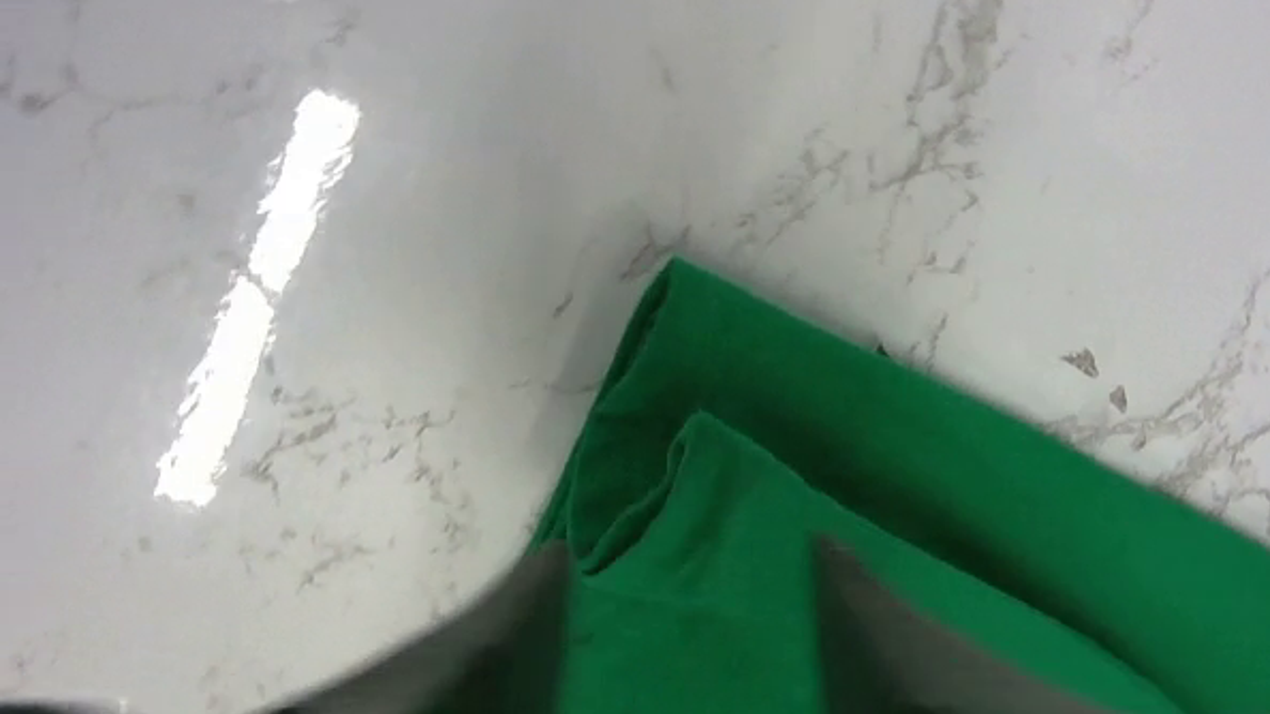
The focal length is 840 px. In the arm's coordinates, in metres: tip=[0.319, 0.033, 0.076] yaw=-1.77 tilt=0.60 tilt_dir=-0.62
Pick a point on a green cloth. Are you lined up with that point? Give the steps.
Green cloth: at (742, 437)
Going straight down, the gripper lands at: (623, 456)
Gap right in the picture ≈ 0.028 m
Gap up in the picture ≈ 0.005 m
Picture right, in the arm's axes = (cos(yaw), sin(yaw)) = (cos(-1.77), sin(-1.77)) = (-0.198, -0.980)
Picture up, in the arm's axes = (-sin(yaw), cos(yaw)) = (0.980, -0.198)
Move = gap right × picture right + gap up × picture up = 0.028 × (-0.198, -0.980) + 0.005 × (0.980, -0.198) = (-0.001, -0.028) m
Goal = tip + move = (0.319, 0.033) + (-0.001, -0.028) = (0.318, 0.005) m
Distance to move = √((-0.001)² + (-0.028)²) = 0.028 m
Lined up (within 0.02 m)? 0.028 ≥ 0.02, so no
